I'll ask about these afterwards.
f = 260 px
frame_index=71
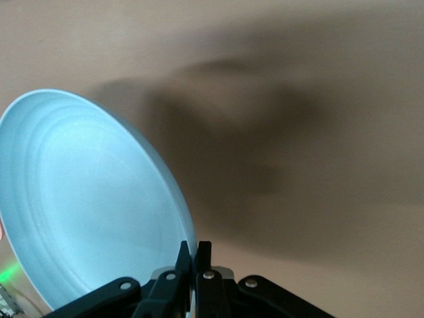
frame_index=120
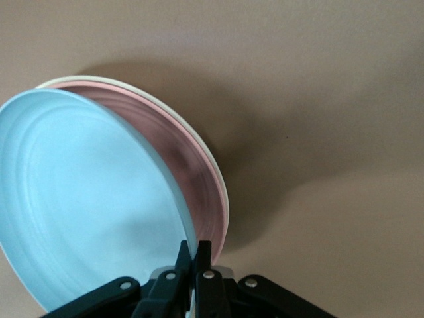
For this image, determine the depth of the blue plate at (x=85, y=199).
About 189 mm
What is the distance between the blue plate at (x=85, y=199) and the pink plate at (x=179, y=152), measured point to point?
About 79 mm
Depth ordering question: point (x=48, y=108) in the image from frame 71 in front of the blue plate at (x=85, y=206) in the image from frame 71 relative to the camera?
Yep
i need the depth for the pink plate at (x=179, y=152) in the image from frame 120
About 178 mm
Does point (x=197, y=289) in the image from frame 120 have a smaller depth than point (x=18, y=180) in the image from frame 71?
Yep
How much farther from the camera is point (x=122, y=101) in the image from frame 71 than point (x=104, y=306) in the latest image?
147 mm
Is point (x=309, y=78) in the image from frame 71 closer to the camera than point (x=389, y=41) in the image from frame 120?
Nope
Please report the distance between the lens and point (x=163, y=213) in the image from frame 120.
About 171 mm
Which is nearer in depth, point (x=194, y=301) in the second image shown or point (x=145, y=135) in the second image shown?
Point (x=194, y=301) in the second image shown
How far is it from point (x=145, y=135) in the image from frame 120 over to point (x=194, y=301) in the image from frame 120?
About 108 mm
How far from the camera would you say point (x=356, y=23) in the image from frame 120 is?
About 144 mm
